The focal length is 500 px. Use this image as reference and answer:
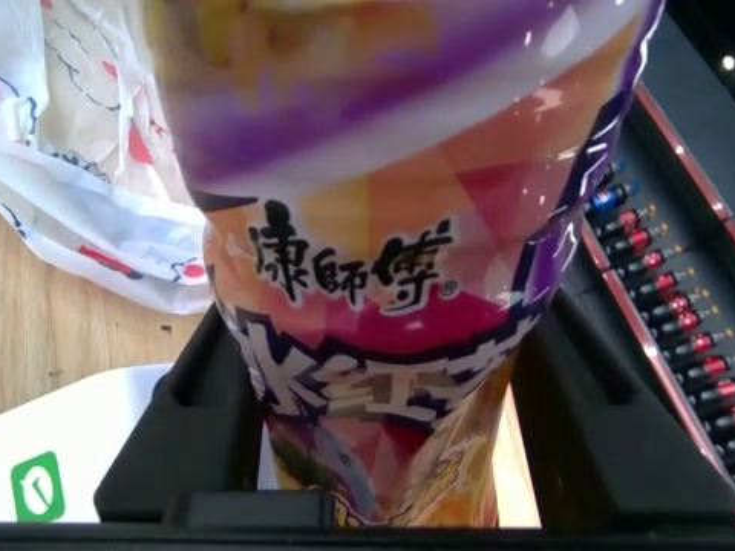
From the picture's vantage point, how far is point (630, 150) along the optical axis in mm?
1852

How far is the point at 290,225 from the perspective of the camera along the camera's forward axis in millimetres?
61

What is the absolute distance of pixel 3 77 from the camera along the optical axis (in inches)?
8.54

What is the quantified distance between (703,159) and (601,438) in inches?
83.86

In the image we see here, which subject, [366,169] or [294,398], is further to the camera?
[294,398]

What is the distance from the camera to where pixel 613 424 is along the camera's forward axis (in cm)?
7.7

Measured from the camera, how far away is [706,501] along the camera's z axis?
0.066 metres

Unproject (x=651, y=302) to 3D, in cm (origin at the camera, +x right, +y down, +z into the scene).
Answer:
(91.8, 8.7, 166.6)

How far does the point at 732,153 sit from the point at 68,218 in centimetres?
216.6

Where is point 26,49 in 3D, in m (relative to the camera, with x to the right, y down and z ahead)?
(-0.165, -0.110, 0.238)

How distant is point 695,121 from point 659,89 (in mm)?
189

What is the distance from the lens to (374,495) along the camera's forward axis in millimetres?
95

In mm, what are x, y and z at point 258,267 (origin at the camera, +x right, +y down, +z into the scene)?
(-14, -1, 66)

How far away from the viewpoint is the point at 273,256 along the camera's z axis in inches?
2.51

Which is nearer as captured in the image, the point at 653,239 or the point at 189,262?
the point at 189,262

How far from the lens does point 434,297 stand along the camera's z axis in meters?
0.067

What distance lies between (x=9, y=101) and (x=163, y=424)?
0.211 m

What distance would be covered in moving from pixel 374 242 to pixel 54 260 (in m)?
0.184

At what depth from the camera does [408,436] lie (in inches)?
3.41

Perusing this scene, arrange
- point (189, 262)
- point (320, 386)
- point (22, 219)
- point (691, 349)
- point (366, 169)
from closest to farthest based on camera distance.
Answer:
point (366, 169) → point (320, 386) → point (22, 219) → point (189, 262) → point (691, 349)

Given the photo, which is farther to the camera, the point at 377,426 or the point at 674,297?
the point at 674,297

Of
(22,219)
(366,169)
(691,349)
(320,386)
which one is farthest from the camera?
(691,349)

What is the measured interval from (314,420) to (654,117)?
2.076 m
